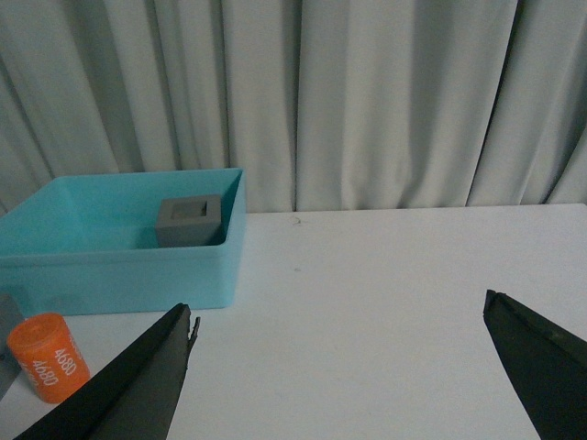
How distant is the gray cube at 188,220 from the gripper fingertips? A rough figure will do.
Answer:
~43 centimetres.
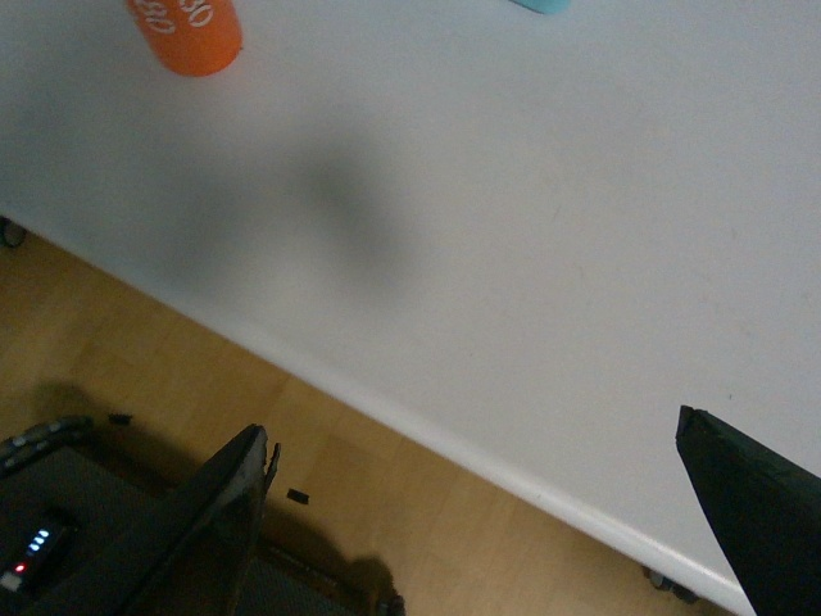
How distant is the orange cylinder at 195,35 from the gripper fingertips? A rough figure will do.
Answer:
~22 centimetres.
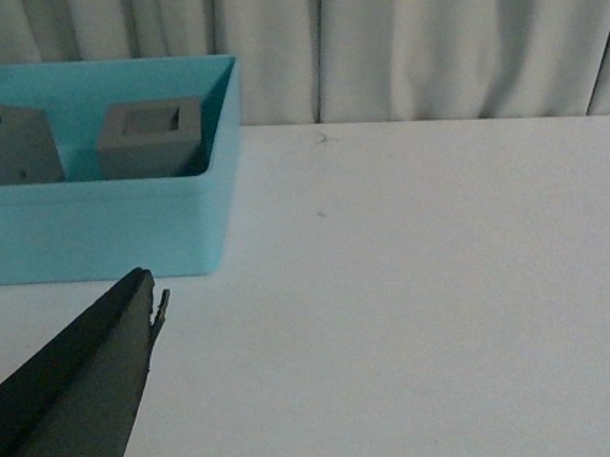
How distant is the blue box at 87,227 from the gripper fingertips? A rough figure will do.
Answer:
~38 centimetres.
